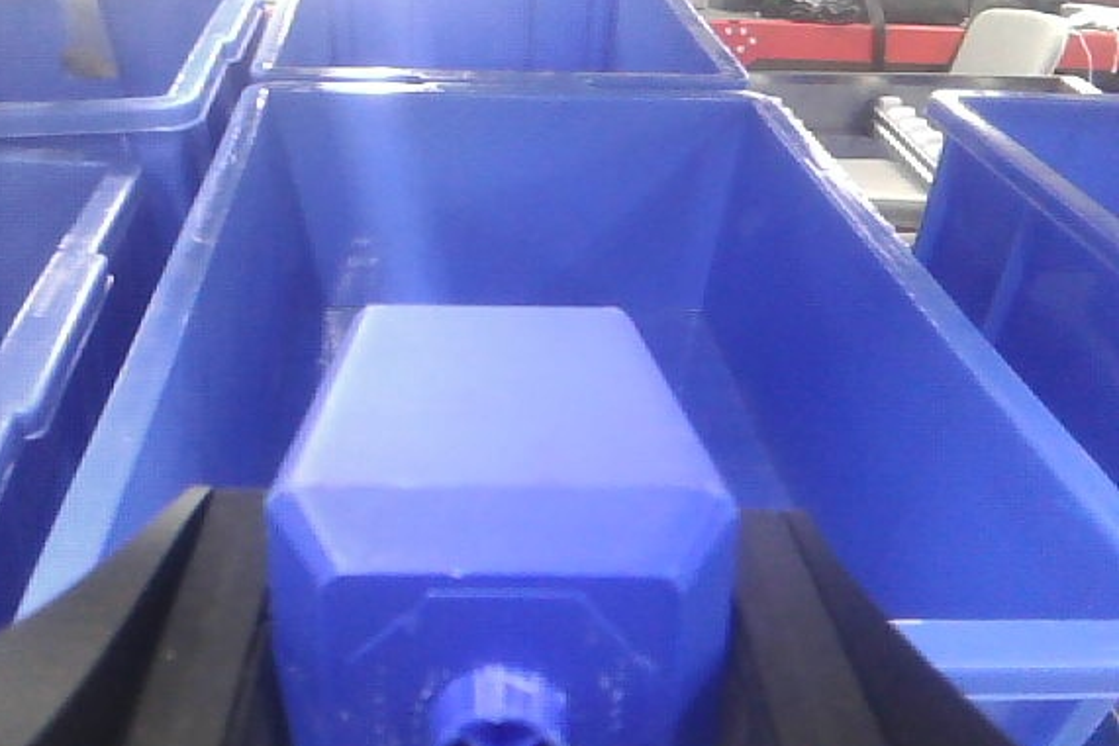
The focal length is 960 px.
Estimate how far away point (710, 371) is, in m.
0.67
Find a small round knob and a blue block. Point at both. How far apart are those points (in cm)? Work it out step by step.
Small round knob: pixel (496, 737), depth ≈ 8.3 cm
Blue block: pixel (502, 519), depth ≈ 8.2 cm
Gap across the image ≈ 1.9 cm
Depth gap = 8.3 - 8.2 = 0.1 cm
Distance = sqrt(gap across the image^2 + depth gap^2) = sqrt(1.9^2 + 0.1^2) = 1.9 cm
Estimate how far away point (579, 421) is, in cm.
9.5
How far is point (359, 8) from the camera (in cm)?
104.3
